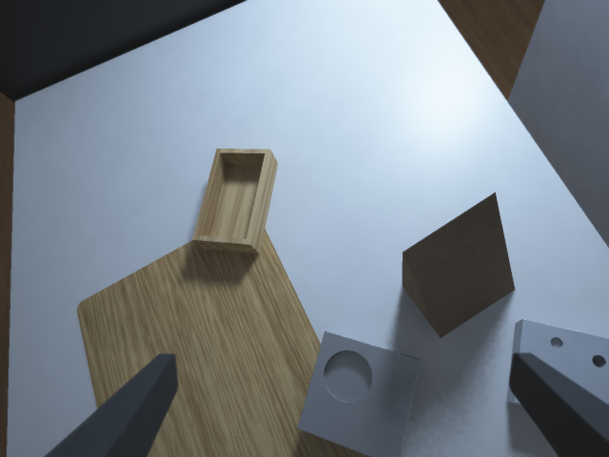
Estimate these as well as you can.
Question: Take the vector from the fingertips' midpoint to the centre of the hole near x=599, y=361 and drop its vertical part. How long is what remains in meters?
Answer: 0.153 metres

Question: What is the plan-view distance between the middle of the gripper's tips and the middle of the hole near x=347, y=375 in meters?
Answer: 0.022 metres

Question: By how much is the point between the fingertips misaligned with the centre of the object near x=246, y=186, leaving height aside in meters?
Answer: 0.212 metres

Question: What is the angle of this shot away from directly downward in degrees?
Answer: 25 degrees

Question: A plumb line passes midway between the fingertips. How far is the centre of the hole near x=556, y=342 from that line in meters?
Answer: 0.131 metres

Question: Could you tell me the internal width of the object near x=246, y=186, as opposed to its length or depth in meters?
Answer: 0.050 metres

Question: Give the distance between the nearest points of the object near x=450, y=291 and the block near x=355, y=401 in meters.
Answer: 0.025 metres

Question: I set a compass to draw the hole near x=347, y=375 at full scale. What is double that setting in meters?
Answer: 0.038 metres

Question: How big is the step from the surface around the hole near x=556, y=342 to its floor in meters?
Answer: 0.004 metres

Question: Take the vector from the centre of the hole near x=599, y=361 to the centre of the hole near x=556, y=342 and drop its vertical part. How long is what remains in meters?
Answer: 0.027 metres

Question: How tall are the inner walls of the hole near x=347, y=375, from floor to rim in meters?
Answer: 0.009 metres

